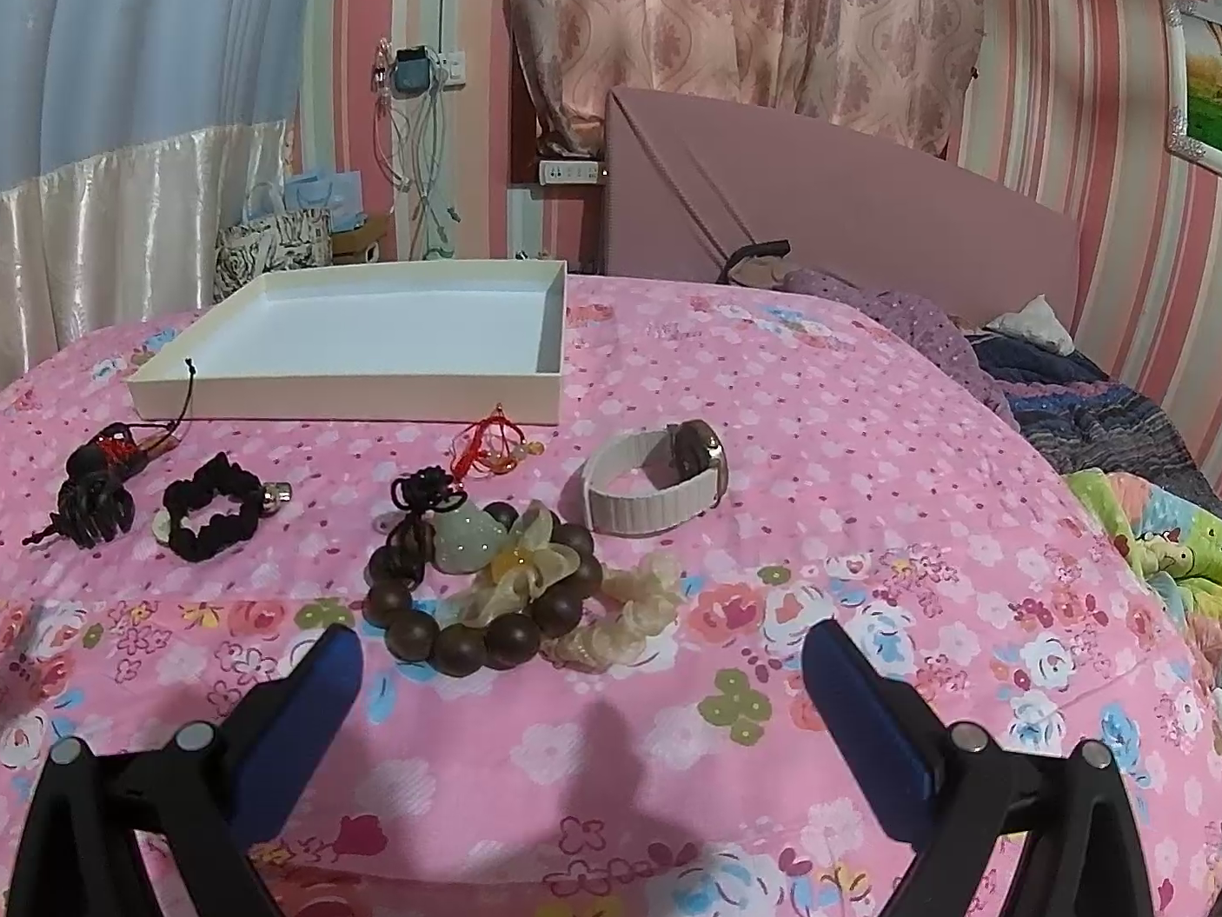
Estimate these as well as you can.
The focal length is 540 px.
Q1. Someone sees this photo reflected in a mirror. Which half, right or left, should they look at to find the black scrunchie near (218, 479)?
A1. right

Q2. If crop_x is updated from the black scrunchie's center x to the white-strap watch's center x, does the crop move toward the right or left?
A2. right

